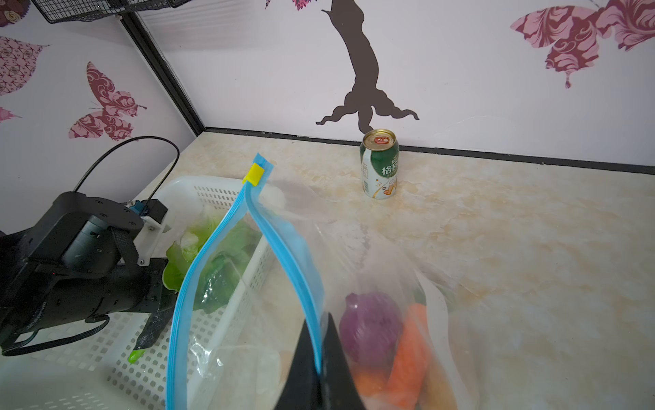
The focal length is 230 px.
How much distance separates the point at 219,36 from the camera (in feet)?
1.816

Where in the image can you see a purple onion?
(369, 327)

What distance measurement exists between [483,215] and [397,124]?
258mm

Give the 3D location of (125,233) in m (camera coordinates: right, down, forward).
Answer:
(-0.206, 0.039, 0.246)

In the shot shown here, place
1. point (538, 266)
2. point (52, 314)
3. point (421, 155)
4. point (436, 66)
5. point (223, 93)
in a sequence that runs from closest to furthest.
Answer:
point (52, 314)
point (538, 266)
point (436, 66)
point (421, 155)
point (223, 93)

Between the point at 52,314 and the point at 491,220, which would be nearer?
the point at 52,314

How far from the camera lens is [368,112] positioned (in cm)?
54.5

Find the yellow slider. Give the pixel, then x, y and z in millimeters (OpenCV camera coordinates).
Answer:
[255,173], at (-39, -12, 142)

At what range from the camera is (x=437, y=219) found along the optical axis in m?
0.395

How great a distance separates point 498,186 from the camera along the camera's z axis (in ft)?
1.351

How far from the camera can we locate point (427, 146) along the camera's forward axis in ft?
1.773

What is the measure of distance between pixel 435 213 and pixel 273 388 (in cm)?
34.9

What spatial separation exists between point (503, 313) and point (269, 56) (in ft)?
2.041

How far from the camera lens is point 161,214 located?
35.3 cm

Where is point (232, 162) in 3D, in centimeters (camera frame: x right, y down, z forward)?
(-23.3, -8.1, 62.7)

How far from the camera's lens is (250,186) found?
0.435 ft

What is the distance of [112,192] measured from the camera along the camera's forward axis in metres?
0.626

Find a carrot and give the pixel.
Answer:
(408, 347)

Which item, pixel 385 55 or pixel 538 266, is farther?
pixel 385 55

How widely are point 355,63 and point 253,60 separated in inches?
10.16
